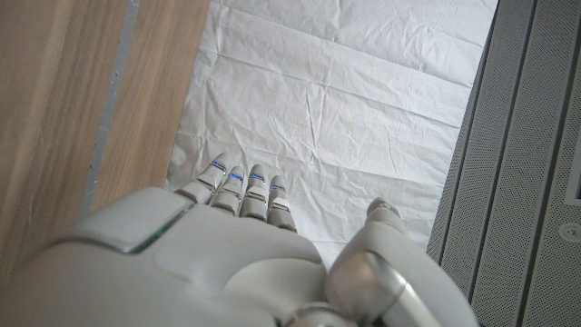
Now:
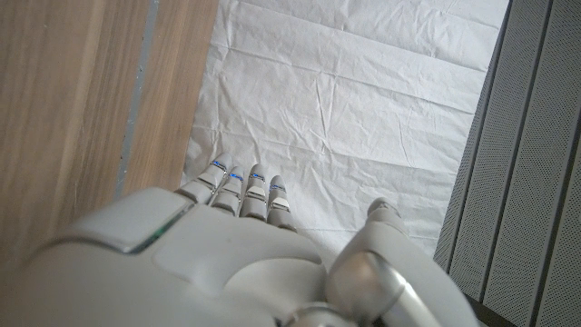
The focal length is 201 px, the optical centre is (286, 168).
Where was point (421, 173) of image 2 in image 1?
[409, 185]
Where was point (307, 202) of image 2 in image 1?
[295, 212]
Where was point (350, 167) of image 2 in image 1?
[340, 178]
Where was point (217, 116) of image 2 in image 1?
[204, 123]
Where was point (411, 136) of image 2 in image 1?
[400, 148]
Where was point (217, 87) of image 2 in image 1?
[204, 93]
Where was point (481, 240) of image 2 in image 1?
[467, 250]
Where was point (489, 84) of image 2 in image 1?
[474, 99]
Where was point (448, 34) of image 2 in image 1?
[435, 49]
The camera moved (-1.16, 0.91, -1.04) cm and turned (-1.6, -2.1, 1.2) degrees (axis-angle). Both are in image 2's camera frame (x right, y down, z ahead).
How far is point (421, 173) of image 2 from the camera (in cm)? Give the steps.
Same point in image 1: (409, 185)
Lens distortion: small
Without the rotation = (409, 185) rotated by (1.6, 2.1, -1.2) degrees = (419, 177)
Disparity in y = 177 - 173 = 4 px, too small to triangulate
Depth ~ 63.8 cm
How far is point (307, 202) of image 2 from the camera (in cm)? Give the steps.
Same point in image 1: (295, 212)
Lens distortion: small
Without the rotation = (295, 212) rotated by (1.6, 2.1, -1.2) degrees = (303, 206)
Disparity in x = 303 - 307 = -4 px, too small to triangulate
Depth ~ 56.9 cm
